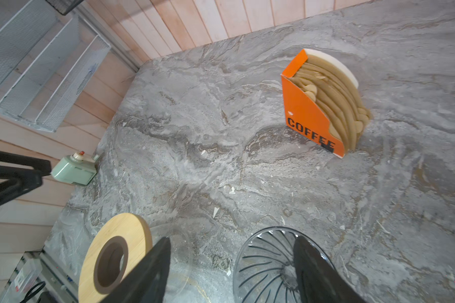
**To look directly at the orange stand at (305, 113), should a person facing the camera head-on turn right or left?
A) right
B) left**
B

**For a grab at the centre of this view, which way should the robot correct to get the coffee filters at (334, 97), right or left?
A) right
B) left**
A

**If the centre marker had to be moved to sit on the orange stand at (305, 113), should the marker go right or left?
A) right
B) left**
A

